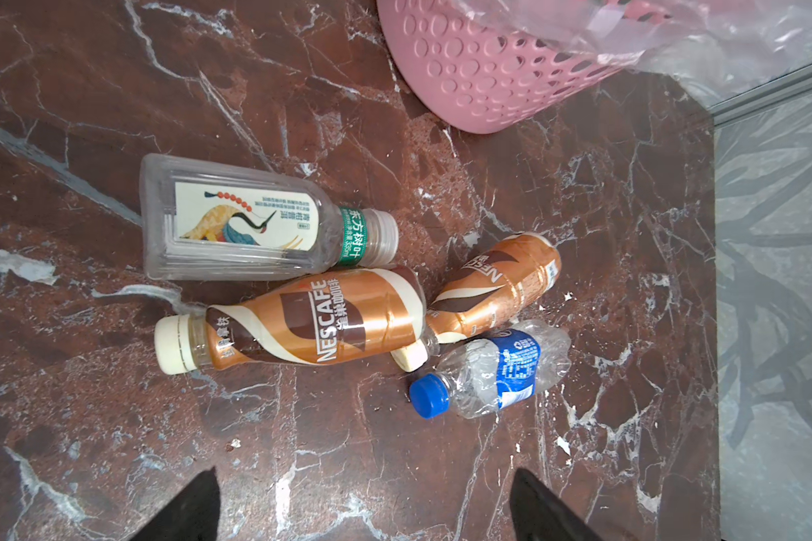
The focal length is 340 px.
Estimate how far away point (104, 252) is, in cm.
20.6
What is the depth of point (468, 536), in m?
0.313
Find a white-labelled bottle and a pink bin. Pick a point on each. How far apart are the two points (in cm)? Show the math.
White-labelled bottle: pixel (509, 364), depth ≈ 28.8 cm
Pink bin: pixel (485, 77), depth ≈ 26.5 cm
Difference across the image ≈ 21.5 cm
Depth difference = 28.8 − 26.5 = 2.3 cm
Straight-line distance = √(difference across the image² + depth difference²) = √(21.5² + 2.3²) = 21.6 cm
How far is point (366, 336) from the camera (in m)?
0.216
